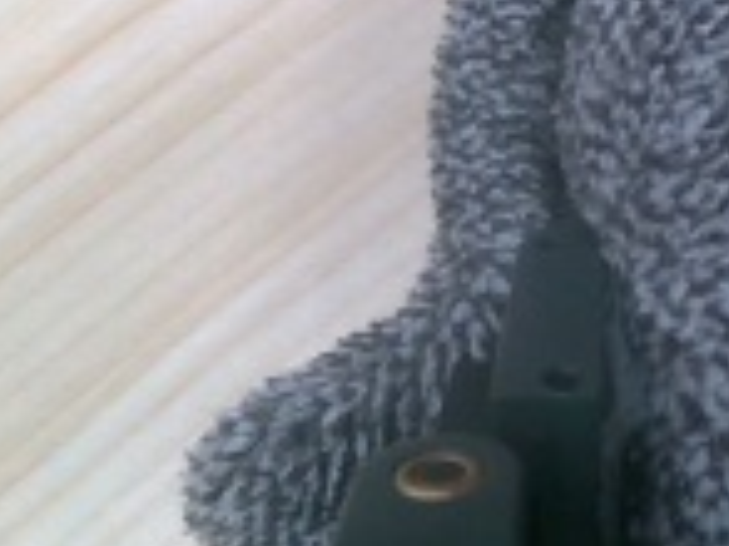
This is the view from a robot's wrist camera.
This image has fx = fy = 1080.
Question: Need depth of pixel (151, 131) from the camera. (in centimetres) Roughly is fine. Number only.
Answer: 19

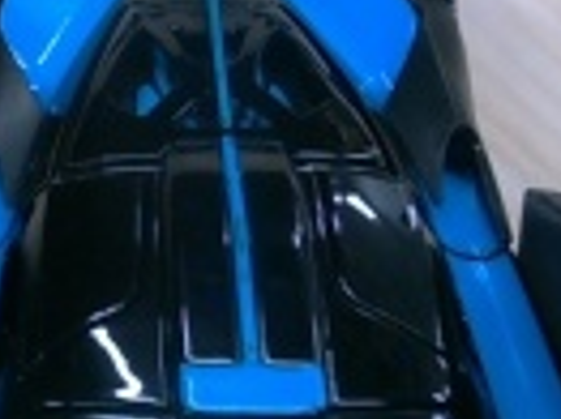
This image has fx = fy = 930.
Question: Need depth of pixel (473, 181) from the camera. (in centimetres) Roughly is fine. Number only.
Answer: 10

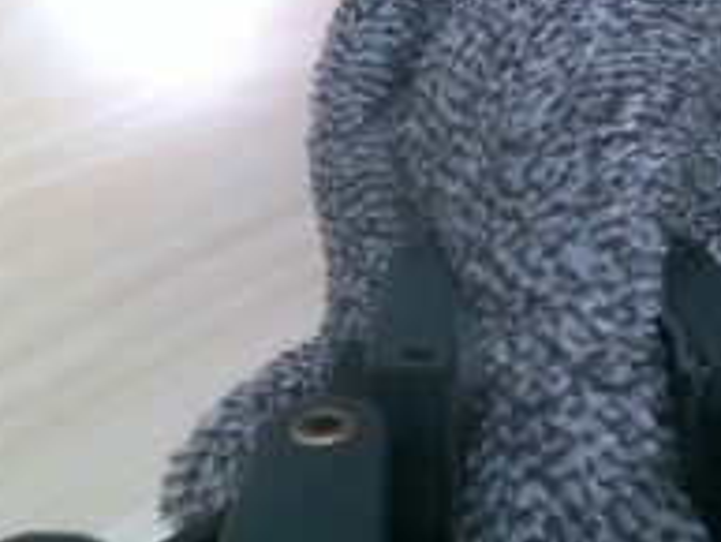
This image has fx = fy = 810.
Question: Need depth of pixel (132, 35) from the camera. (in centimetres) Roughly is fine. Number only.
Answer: 28

